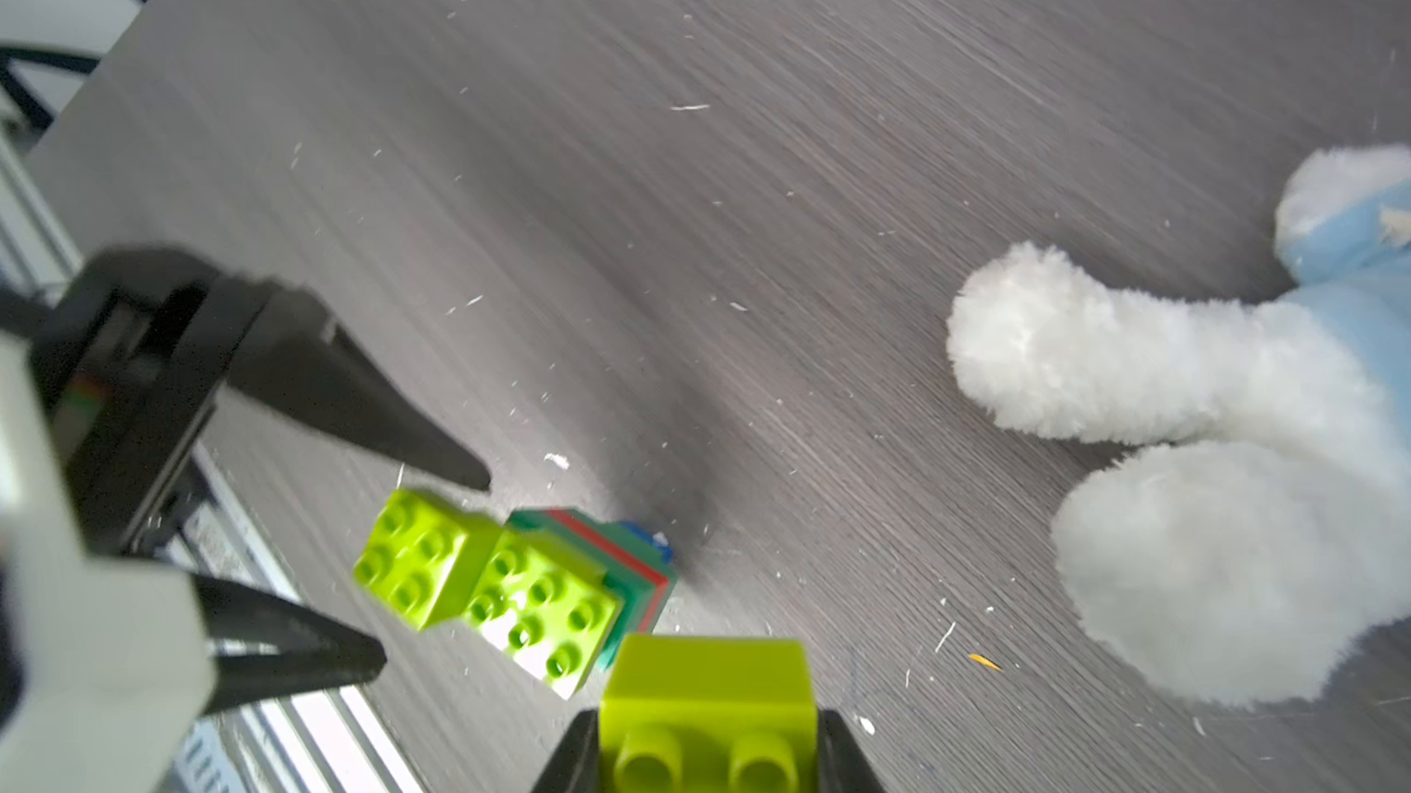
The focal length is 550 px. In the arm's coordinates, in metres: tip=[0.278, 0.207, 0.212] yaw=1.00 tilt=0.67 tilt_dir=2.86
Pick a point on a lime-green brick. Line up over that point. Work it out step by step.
Lime-green brick: at (545, 611)
Where the gripper would land: (721, 737)
Error right in the picture ≈ -0.076 m
Error up in the picture ≈ 0.006 m
Picture right, in the arm's axes = (cos(yaw), sin(yaw)) = (cos(1.00), sin(1.00)) = (0.540, 0.841)
Picture up, in the arm's axes = (-sin(yaw), cos(yaw)) = (-0.841, 0.540)
Move = error right · picture right + error up · picture up = -0.076 · (0.540, 0.841) + 0.006 · (-0.841, 0.540) = (-0.046, -0.061) m
New position = tip + move = (0.278, 0.207) + (-0.046, -0.061) = (0.232, 0.146) m
Length of the move = √((-0.046)² + (-0.061)²) = 0.076 m
Lined up before moving (within 0.02 m)? 0.076 ≥ 0.02, so no
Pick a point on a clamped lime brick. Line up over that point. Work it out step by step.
Clamped lime brick: at (430, 546)
Where the gripper would land: (721, 737)
Error right in the picture ≈ -0.107 m
Error up in the picture ≈ 0.026 m
Picture right, in the arm's axes = (cos(yaw), sin(yaw)) = (cos(1.00), sin(1.00)) = (0.540, 0.841)
Picture up, in the arm's axes = (-sin(yaw), cos(yaw)) = (-0.841, 0.540)
Move = error right · picture right + error up · picture up = -0.107 · (0.540, 0.841) + 0.026 · (-0.841, 0.540) = (-0.080, -0.076) m
New position = tip + move = (0.278, 0.207) + (-0.080, -0.076) = (0.198, 0.131) m
Length of the move = √((-0.080)² + (-0.076)²) = 0.110 m
Lined up before moving (within 0.02 m)? 0.110 ≥ 0.02, so no
